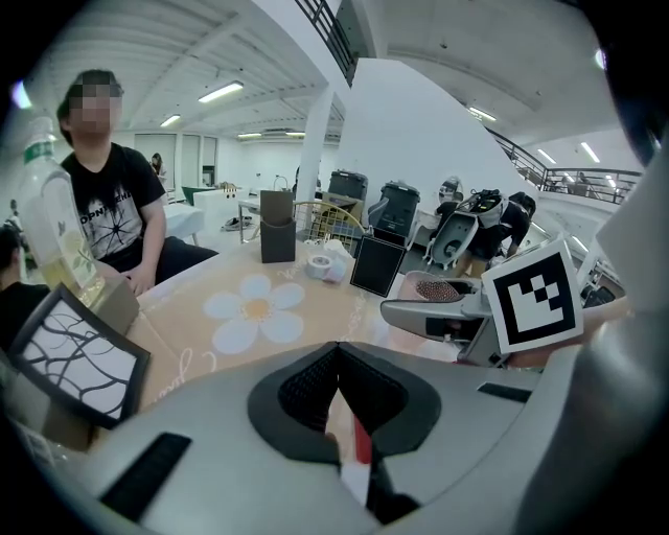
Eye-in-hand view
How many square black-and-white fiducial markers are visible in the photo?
One marker
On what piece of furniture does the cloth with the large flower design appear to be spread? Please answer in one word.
Table
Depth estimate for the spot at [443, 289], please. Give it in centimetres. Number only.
20
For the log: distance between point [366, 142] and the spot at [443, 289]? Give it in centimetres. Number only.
313
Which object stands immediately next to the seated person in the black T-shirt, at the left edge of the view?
A clear bottle
